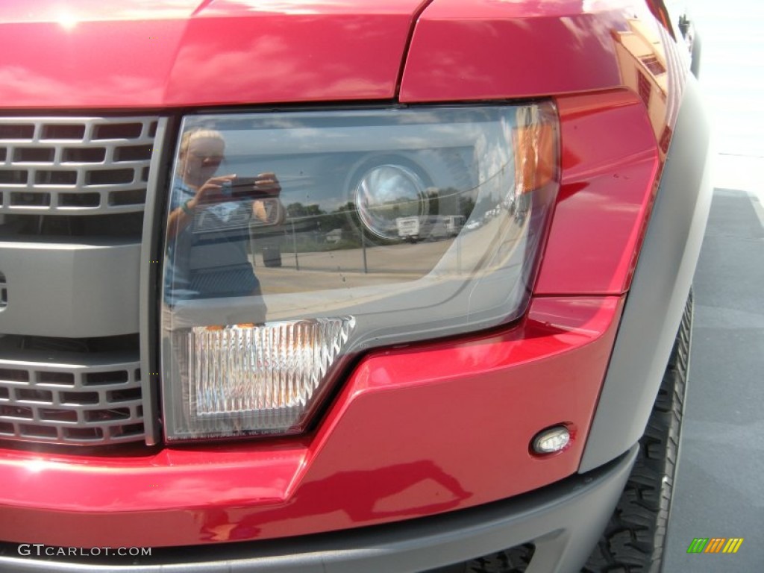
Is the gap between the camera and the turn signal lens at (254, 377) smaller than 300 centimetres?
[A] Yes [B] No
[A] Yes
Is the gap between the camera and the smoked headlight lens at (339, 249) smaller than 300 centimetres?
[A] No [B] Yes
[B] Yes
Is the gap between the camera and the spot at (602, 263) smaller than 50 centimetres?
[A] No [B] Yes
[A] No
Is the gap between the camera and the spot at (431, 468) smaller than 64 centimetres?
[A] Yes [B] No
[B] No
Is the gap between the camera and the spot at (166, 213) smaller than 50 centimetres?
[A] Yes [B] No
[B] No
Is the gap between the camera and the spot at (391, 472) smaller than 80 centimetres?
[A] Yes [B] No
[B] No
